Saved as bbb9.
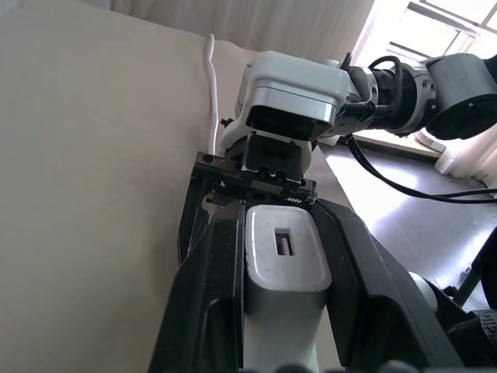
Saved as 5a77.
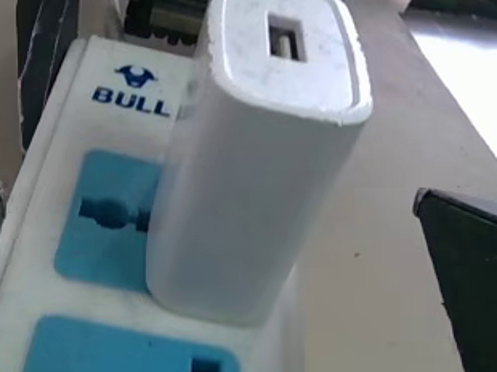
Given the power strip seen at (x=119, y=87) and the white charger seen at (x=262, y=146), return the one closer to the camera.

the white charger

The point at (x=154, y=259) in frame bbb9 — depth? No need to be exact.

approximately 0.19 metres

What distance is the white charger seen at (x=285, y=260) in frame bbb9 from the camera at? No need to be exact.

approximately 0.08 metres

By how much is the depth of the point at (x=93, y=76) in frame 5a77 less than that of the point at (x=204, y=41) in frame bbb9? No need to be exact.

0.42 metres

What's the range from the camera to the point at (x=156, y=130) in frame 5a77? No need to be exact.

approximately 0.14 metres

